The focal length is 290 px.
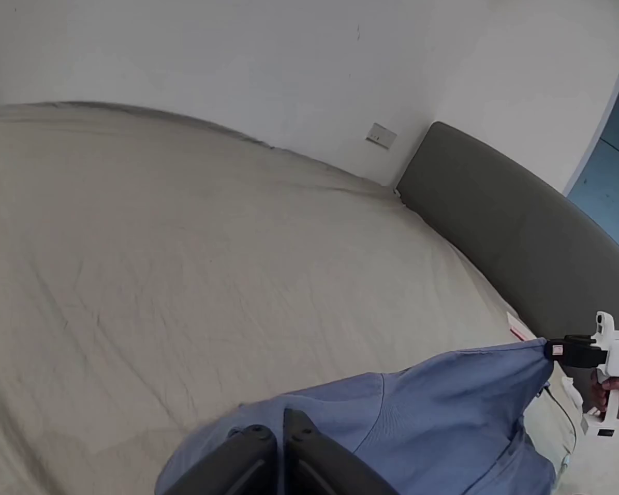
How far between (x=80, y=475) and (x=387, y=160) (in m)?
1.71

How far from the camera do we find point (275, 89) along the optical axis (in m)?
1.14

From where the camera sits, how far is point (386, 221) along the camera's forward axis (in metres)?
1.05

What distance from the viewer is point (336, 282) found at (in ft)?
1.78

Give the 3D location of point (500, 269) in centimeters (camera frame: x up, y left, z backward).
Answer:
(-6.7, -81.7, -109.2)

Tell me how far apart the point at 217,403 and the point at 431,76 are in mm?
1703

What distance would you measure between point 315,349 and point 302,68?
1.17 m

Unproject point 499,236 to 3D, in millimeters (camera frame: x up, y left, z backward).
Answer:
(70, -823, -1116)

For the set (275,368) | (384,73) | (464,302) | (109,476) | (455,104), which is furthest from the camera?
(455,104)

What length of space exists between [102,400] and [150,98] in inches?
44.43

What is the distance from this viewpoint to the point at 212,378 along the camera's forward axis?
272mm

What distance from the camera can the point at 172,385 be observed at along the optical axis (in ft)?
0.80

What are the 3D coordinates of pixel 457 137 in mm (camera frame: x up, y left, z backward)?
(578, -757, -1341)

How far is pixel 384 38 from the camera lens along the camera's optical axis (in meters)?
1.14

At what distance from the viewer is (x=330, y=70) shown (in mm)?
1164

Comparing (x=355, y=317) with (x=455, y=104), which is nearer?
(x=355, y=317)

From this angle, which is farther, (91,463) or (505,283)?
(505,283)

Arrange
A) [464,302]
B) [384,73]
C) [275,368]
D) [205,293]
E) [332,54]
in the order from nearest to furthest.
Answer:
[275,368] → [205,293] → [464,302] → [332,54] → [384,73]

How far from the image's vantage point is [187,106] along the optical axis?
3.388 feet

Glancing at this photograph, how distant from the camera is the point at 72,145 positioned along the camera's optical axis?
1.791 ft

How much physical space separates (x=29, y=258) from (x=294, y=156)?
3.655ft

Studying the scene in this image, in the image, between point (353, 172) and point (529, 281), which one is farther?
point (353, 172)

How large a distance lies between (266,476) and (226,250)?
429mm
